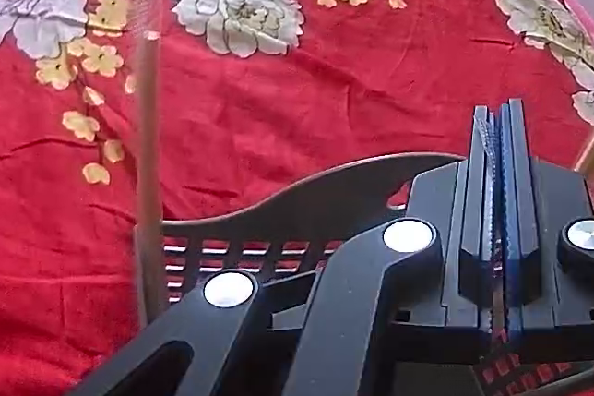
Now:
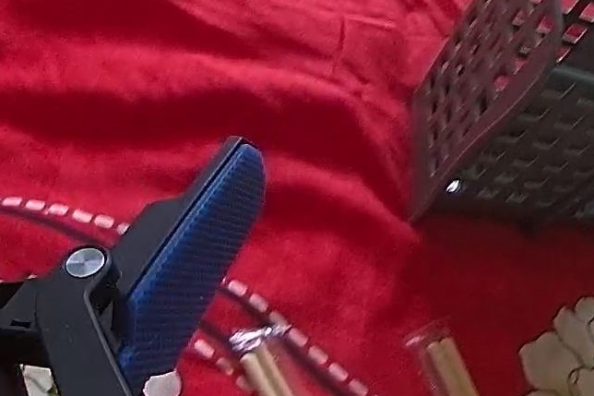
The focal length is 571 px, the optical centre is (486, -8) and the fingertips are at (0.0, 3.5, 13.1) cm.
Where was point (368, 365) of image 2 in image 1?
out of view
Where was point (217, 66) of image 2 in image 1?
out of view
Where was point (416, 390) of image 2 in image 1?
out of view
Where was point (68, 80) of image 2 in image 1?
out of view
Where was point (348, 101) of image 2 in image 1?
[76, 387]
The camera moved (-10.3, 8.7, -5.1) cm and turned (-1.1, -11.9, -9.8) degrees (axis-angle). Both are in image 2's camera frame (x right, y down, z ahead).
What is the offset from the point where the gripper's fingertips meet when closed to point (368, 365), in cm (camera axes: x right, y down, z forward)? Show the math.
Match in image 1: out of view, so can't triangulate
Depth ≈ 16.9 cm
Right of the camera ≈ -4.2 cm
Down from the camera ≈ 13.3 cm
From the fingertips = (right, down, depth) − fingertips = (-4.2, 13.3, 16.9) − (0.0, 3.5, 13.1) = (-4.2, 9.8, 3.8) cm
Between the fingers? no
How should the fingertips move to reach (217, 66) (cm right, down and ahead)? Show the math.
Match in image 1: out of view, so can't triangulate
Depth ≈ 21.7 cm
Right of the camera ≈ -11.2 cm
Down from the camera ≈ 3.1 cm
From the fingertips = (right, down, depth) − fingertips = (-11.2, 3.1, 21.7) − (0.0, 3.5, 13.1) = (-11.2, -0.4, 8.6) cm
Between the fingers? no
